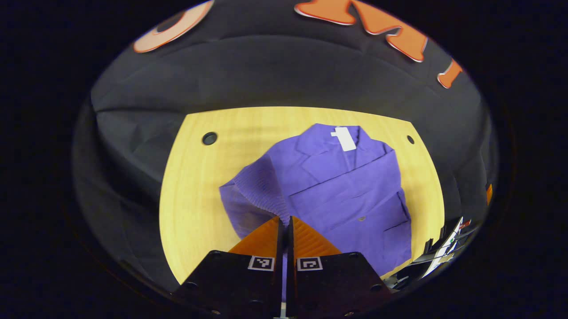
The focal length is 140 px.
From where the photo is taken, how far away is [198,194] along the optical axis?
333mm

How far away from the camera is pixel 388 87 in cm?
32.1

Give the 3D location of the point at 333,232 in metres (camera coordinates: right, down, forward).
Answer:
(0.125, 0.201, 0.306)

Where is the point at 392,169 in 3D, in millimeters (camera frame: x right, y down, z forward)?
(388, 25, 398)

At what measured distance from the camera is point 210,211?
0.316 meters

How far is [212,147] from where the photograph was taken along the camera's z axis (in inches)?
16.20

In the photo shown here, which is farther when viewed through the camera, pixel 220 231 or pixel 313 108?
pixel 313 108

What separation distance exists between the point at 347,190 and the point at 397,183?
21.8cm

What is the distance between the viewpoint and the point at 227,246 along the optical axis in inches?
10.84

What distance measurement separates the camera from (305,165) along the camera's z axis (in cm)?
39.3

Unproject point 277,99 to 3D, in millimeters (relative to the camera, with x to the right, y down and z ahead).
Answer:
(-25, -251, 453)

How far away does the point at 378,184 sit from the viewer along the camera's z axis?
369 mm

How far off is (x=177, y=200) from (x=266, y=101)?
0.467 metres

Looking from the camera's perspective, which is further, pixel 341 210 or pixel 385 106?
pixel 385 106

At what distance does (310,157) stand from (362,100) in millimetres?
347

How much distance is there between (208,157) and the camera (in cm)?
39.4

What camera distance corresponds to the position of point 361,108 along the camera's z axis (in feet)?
1.642

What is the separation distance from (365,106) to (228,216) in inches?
26.00

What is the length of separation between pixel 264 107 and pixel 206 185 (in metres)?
0.377

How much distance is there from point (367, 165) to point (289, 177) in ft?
0.839
